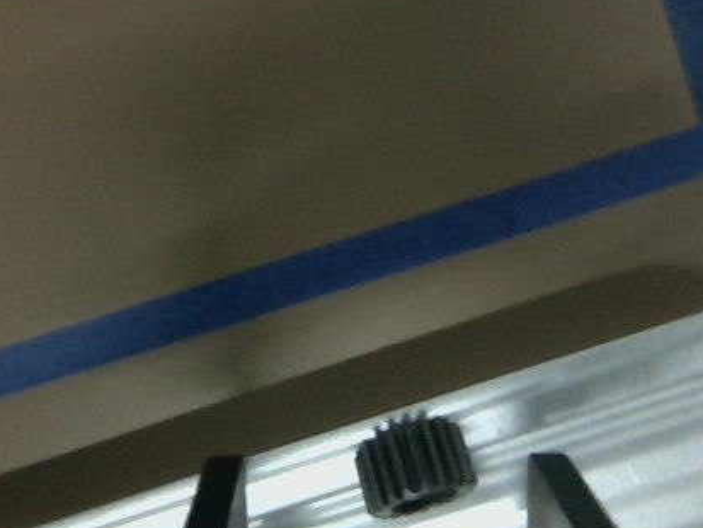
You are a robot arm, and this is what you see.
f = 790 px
The camera is separated from the spot at [298, 496] by 16.7 cm.
From the viewpoint of this photo, the spot at [181, 341] is 16.7 cm away.
The distance from the camera to the spot at [547, 515] is 14.5 cm.
From where the picture was taken, the spot at [329, 481] is about 16.6 cm away.
Seen from the camera, the spot at [133, 29] lies at a depth of 16.2 cm.
